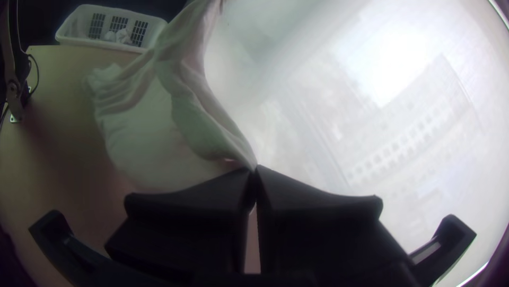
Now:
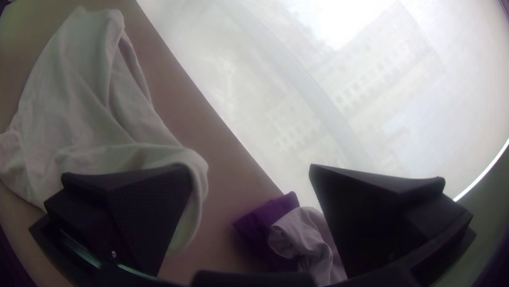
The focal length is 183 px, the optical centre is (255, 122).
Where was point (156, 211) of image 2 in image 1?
on the gripper
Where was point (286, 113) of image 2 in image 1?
hidden
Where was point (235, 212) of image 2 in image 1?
out of view
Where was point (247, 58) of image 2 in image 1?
[299, 168]
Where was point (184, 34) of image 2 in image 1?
[243, 124]
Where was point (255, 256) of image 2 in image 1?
out of view
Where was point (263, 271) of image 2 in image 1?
out of view
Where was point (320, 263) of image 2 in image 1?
out of view
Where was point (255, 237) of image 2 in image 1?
out of view
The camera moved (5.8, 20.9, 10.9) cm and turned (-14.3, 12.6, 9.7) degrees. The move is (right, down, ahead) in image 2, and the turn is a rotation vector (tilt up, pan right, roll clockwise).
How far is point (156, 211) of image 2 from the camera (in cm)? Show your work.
In image 1: it moves with the camera, so can't triangulate
Depth ≈ 6.2 cm
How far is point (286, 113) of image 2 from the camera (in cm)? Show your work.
In image 1: hidden, so can't triangulate
Depth ≈ 60.6 cm
